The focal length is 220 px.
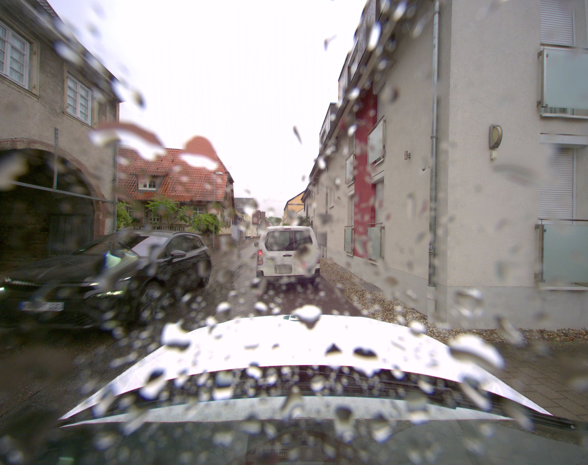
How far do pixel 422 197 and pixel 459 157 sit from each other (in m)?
0.88

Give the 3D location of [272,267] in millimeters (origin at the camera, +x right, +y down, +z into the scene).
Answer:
(-686, 943, 5794)

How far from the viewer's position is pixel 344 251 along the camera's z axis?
9.68 meters

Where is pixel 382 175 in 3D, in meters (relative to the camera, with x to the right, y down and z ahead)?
(2.33, -1.51, 6.04)

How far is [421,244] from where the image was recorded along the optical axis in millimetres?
4319

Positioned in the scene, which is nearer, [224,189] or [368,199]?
[368,199]

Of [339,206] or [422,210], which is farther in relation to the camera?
[339,206]

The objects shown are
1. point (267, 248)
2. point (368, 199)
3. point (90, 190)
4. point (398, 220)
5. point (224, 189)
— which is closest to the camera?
point (398, 220)

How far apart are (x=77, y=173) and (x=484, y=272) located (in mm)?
12043

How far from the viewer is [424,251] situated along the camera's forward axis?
13.6 ft

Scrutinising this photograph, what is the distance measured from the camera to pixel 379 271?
6.16m

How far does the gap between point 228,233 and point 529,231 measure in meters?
24.2

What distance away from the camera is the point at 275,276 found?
5773 mm

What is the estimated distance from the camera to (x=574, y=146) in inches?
154

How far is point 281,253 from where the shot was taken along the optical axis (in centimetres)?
583

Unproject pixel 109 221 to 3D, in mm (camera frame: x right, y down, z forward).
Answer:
(-7523, -374, 8795)

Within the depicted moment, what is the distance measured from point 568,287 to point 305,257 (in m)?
4.93

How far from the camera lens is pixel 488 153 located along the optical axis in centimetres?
370

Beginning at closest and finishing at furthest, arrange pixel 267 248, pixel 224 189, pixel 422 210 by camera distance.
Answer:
pixel 422 210, pixel 267 248, pixel 224 189

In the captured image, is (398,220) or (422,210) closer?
(422,210)

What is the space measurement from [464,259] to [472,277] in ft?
1.02

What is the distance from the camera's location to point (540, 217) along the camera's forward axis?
393 centimetres

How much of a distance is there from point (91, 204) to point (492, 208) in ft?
39.3
